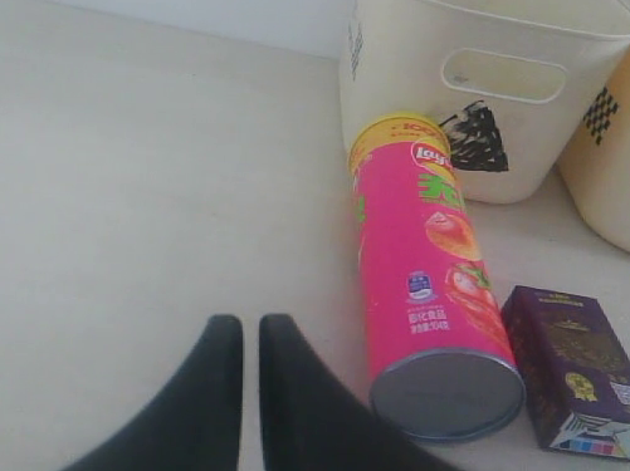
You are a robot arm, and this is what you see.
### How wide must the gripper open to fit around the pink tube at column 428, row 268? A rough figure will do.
6 cm

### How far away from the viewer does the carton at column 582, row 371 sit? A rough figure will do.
30 cm

